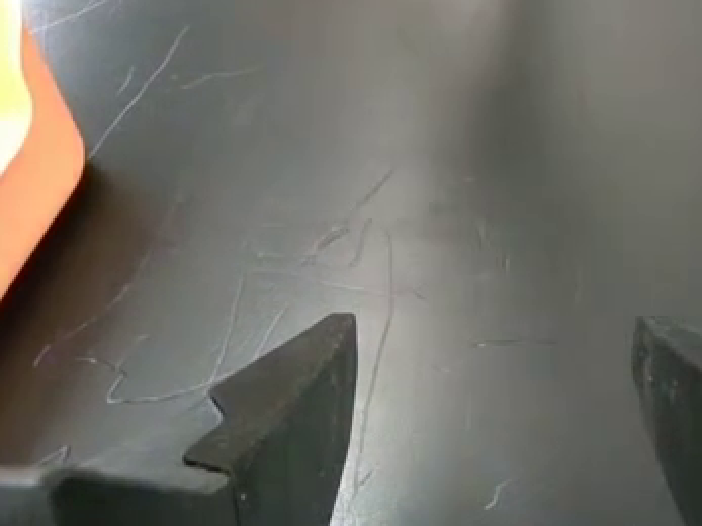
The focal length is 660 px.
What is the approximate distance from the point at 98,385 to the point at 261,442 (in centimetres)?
14.5

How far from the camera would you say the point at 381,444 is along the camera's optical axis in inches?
7.12

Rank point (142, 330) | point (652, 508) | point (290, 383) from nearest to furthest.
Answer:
point (290, 383)
point (652, 508)
point (142, 330)

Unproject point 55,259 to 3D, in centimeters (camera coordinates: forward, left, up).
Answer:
(21.9, 9.2, 0.1)

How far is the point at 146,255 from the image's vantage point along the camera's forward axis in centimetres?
21.8

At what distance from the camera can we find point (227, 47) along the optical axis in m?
0.27

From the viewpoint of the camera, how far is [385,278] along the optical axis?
0.680ft

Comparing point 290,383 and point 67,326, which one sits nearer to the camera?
point 290,383

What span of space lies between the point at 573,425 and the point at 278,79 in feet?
0.55

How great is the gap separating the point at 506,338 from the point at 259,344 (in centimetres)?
7.3

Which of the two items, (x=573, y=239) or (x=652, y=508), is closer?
(x=652, y=508)

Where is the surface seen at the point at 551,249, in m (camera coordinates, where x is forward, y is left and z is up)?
(0.208, -0.066, 0.004)

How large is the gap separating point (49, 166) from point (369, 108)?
4.27 inches

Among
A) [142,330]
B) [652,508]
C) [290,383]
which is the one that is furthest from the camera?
[142,330]

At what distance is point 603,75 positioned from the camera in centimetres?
24.9

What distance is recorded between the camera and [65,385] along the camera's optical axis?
0.647 ft

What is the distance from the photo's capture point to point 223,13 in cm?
28.0

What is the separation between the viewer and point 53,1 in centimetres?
28.9

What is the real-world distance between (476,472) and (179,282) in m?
0.11

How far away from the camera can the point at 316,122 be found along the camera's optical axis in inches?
9.61

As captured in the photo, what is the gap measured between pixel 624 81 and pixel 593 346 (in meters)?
0.12

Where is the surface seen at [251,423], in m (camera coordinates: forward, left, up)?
(0.070, 0.010, -0.016)

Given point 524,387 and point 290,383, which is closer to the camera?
point 290,383
